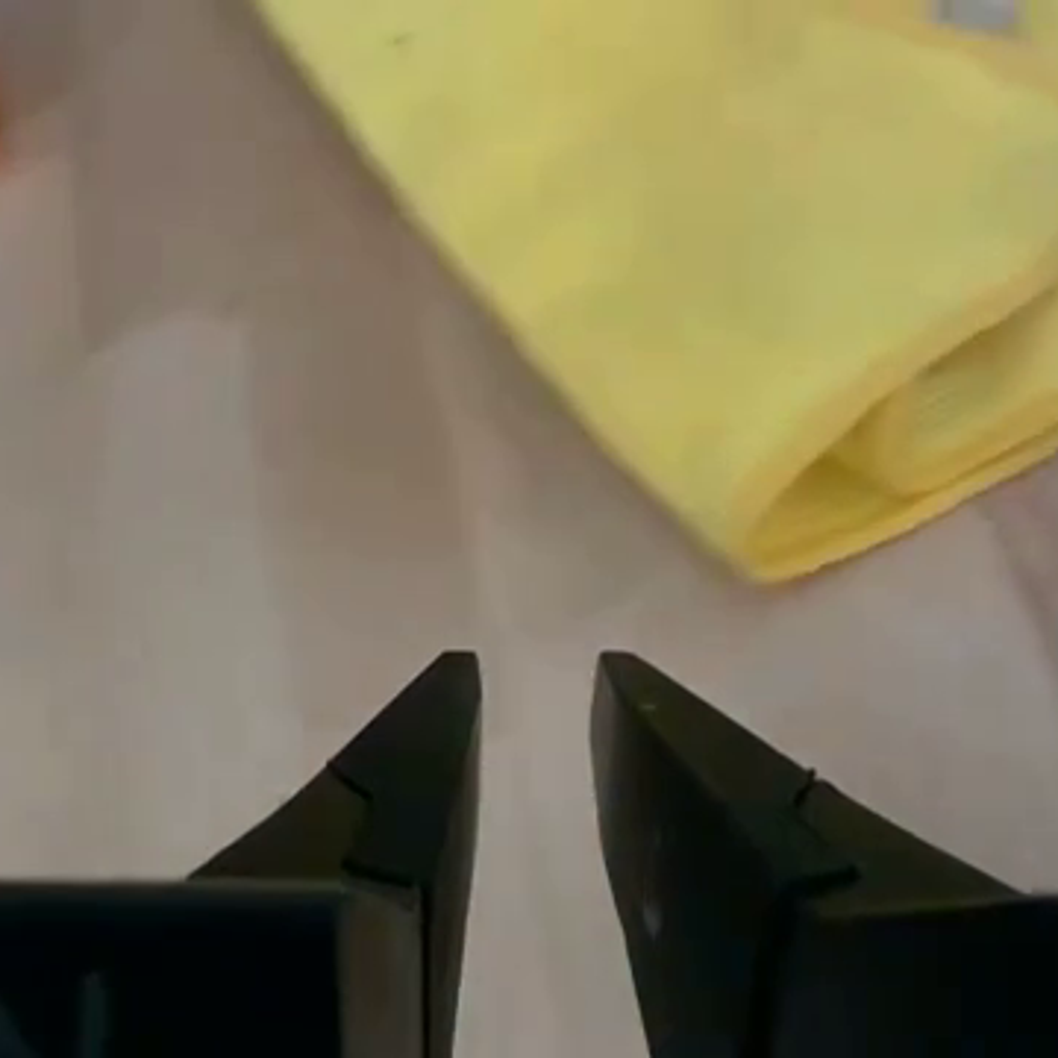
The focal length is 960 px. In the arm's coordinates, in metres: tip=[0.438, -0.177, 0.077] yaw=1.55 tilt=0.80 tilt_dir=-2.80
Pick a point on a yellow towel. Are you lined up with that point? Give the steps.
Yellow towel: pixel (794, 265)
Where the gripper would land if it went straight down: (655, 789)
Error right in the image ≈ 0.038 m
Error up in the image ≈ 0.089 m
Image right, in the arm's axes = (cos(yaw), sin(yaw)) = (cos(1.55), sin(1.55)) = (0.021, 1.000)
Image up, in the arm's axes = (-sin(yaw), cos(yaw)) = (-1.000, 0.021)
Move = error right × image right + error up × image up = 0.038 × (0.021, 1.000) + 0.089 × (-1.000, 0.021) = (-0.088, 0.040) m
Goal = tip + move = (0.438, -0.177) + (-0.088, 0.040) = (0.350, -0.137) m
Length of the move = √((-0.088)² + 0.040²) = 0.097 m
Lined up (within 0.02 m)? 0.097 ≥ 0.02, so no
